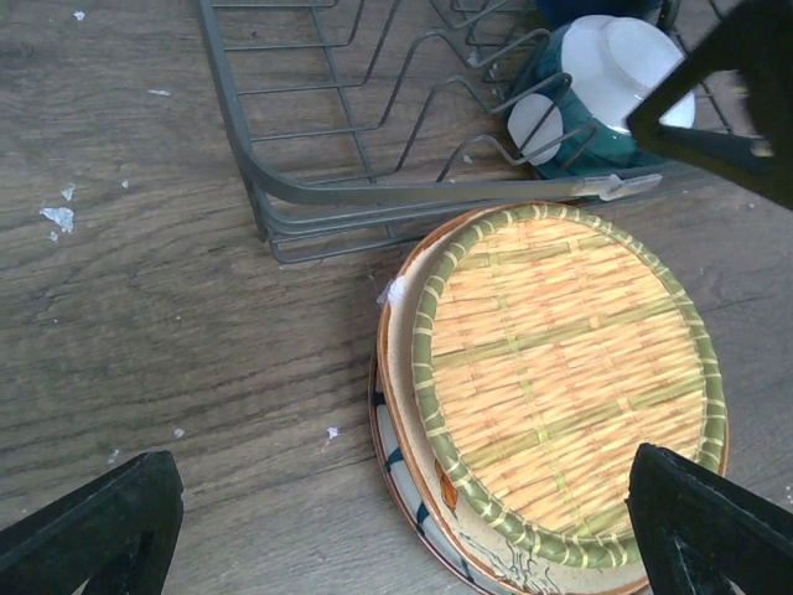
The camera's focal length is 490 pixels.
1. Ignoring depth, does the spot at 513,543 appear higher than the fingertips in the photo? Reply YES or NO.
NO.
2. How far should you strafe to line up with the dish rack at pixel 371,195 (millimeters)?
It's 10 mm left.
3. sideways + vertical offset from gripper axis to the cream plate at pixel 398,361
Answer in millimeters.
Shift 2 mm left and 44 mm down.
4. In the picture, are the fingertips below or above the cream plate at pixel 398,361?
The fingertips appear below the cream plate at pixel 398,361 in the picture.
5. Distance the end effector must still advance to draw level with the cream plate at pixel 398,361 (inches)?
Around 4.5 in to go.
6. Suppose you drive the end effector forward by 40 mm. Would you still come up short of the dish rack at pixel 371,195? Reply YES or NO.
YES
